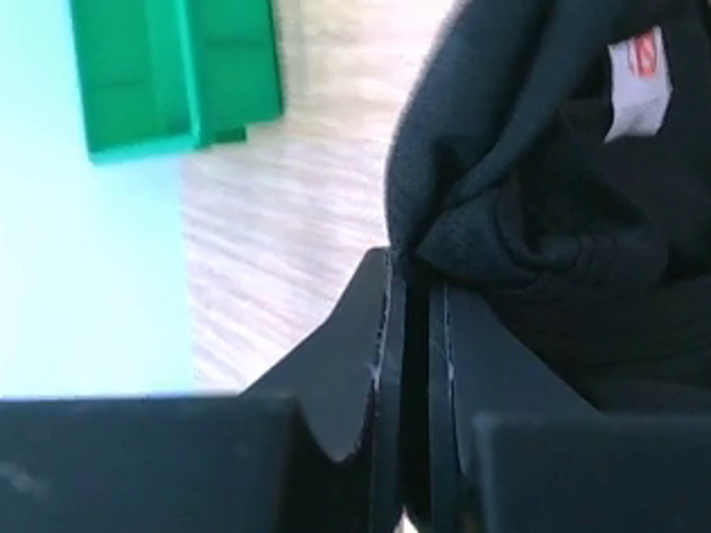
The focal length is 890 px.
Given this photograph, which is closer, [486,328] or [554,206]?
[486,328]

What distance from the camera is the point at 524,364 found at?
0.09 meters

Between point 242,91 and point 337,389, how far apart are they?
45.4cm

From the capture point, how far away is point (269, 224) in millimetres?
592

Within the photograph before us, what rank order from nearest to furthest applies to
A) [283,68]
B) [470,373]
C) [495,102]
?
[470,373] < [495,102] < [283,68]

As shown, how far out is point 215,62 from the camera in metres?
0.51

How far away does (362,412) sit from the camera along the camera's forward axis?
0.08 metres

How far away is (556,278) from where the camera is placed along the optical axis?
13.0 centimetres

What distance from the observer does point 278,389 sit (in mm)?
89

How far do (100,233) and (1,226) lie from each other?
79 millimetres

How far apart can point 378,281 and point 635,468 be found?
90 mm

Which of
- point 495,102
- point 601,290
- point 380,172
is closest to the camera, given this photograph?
point 495,102

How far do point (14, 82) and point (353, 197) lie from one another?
37.1 centimetres

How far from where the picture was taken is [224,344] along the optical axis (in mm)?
700

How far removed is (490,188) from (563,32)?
25mm

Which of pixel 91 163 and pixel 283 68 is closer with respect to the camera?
pixel 283 68

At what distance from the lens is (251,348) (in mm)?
653

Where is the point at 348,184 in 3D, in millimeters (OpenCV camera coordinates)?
(-3, -46, 495)

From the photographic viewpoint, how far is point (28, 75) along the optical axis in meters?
0.72

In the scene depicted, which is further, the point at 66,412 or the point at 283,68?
the point at 283,68

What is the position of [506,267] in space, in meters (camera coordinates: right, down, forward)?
(0.021, 0.000, 0.122)

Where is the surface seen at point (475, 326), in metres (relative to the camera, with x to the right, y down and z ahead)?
(0.014, 0.007, 0.104)

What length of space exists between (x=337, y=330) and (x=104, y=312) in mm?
727
